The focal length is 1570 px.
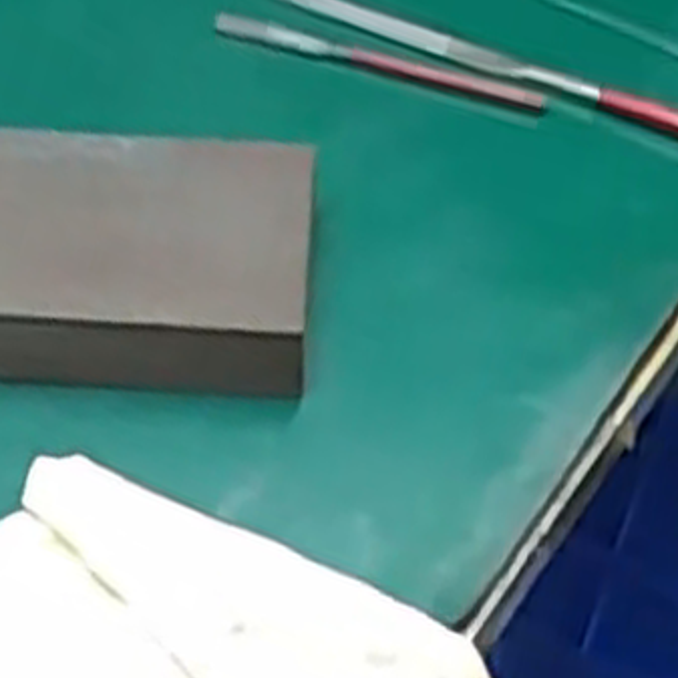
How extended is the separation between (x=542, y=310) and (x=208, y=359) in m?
0.094

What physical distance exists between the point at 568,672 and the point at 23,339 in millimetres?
696

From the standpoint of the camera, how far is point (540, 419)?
0.386 metres

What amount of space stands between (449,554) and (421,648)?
0.100 ft

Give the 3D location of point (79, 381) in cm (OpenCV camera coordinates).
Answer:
(-6.4, 1.0, 38.6)

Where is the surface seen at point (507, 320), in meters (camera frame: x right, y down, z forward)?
(0.044, -0.005, 0.414)

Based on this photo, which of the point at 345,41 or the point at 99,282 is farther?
the point at 345,41

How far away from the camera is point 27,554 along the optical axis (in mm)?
345

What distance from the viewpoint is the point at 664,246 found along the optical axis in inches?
17.19

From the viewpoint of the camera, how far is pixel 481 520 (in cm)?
36.9

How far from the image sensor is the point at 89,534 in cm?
34.9

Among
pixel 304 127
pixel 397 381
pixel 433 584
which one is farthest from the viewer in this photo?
pixel 304 127

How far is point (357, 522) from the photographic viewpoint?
0.366 meters

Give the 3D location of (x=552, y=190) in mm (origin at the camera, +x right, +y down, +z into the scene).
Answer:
(61, -43, 450)

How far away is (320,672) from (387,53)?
0.738 ft

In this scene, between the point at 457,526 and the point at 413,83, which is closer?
the point at 457,526

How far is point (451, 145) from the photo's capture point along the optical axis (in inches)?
18.23

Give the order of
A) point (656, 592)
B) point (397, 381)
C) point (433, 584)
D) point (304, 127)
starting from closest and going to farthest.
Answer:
1. point (433, 584)
2. point (397, 381)
3. point (304, 127)
4. point (656, 592)

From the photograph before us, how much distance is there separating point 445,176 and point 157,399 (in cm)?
11.7

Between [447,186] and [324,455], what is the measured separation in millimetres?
107

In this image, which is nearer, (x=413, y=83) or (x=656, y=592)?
(x=413, y=83)

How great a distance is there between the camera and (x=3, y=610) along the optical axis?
33.6cm

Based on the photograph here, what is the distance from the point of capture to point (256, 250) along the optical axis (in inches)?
15.25
